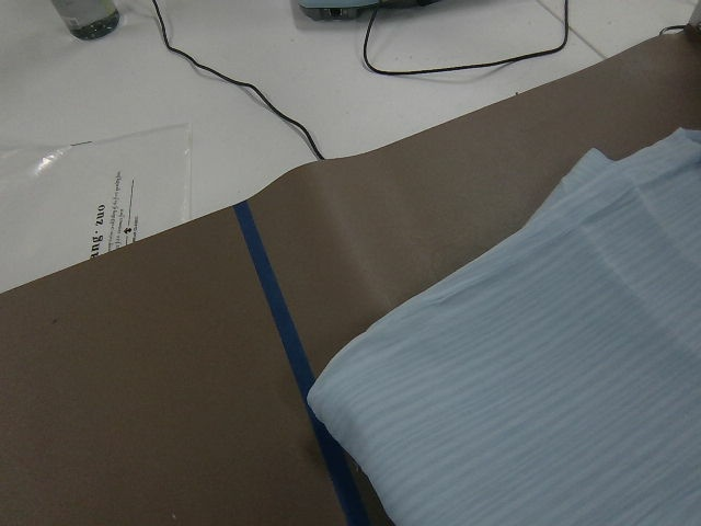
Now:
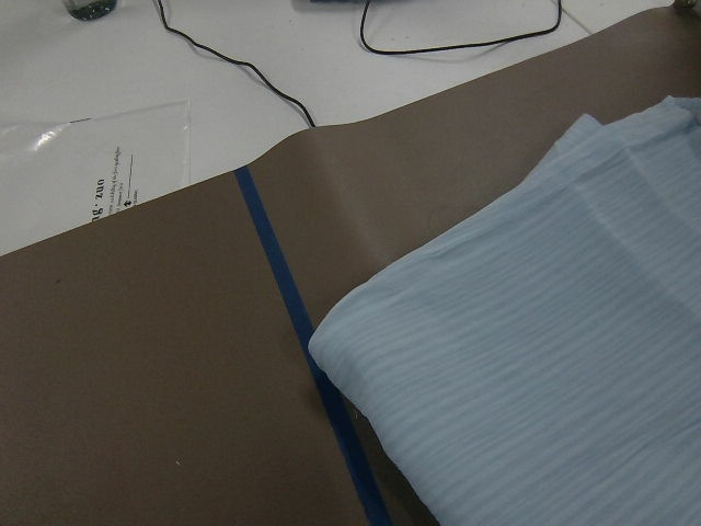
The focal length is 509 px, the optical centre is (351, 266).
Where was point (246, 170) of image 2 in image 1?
[246, 205]
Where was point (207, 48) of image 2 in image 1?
[209, 69]
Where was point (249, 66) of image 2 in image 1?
[250, 87]
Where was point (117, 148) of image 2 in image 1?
[118, 173]
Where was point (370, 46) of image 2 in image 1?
[373, 66]
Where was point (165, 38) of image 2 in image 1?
[167, 58]
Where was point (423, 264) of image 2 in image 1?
[425, 311]
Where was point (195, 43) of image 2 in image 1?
[197, 63]
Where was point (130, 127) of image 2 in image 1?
[132, 150]
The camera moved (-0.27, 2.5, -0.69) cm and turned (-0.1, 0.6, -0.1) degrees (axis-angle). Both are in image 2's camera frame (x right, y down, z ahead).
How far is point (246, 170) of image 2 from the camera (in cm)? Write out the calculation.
Match in image 1: (246, 205)
Lens distortion: small
With the camera's turn undone = (246, 205) rotated by (0.1, -0.6, 0.1) degrees = (241, 204)
Parallax in y = 204 - 170 = 34 px
Pixels from centre = 204 - 266 = -62 px
Depth = (focal length × move down - pixels from centre × move ahead) / parallax = (509 × 2.5 - (-62) × (-0.69)) / 34 = (1272.5 - 42.78) / 34 = 1229.72 / 34 = 36.2 cm
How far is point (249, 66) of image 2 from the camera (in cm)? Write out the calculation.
Match in image 1: (250, 87)
Lens distortion: small
With the camera's turn undone = (250, 87) rotated by (0.1, -0.6, 0.1) degrees = (245, 85)
Parallax in y = 85 - 66 = 19 px
Pixels from centre = 85 - 266 = -181 px
Depth = (focal length × move down - pixels from centre × move ahead) / parallax = (509 × 2.5 - (-181) × (-0.69)) / 19 = (1272.5 - 124.89) / 19 = 1147.61 / 19 = 60.4 cm
